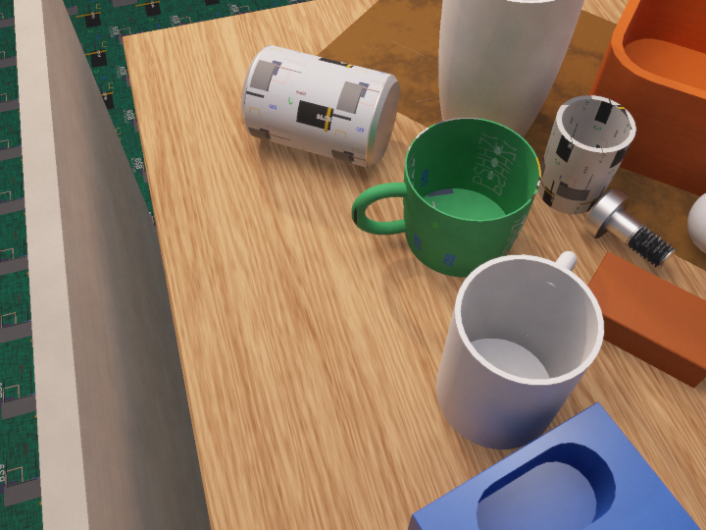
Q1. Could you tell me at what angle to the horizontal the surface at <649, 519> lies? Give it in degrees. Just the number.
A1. 0

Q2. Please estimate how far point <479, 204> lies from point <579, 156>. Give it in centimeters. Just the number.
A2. 8.8

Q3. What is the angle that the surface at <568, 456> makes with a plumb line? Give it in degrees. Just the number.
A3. 0

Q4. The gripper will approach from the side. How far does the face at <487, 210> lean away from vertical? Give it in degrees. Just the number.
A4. 90

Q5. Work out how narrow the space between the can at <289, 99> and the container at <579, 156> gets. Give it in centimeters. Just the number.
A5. 12.2

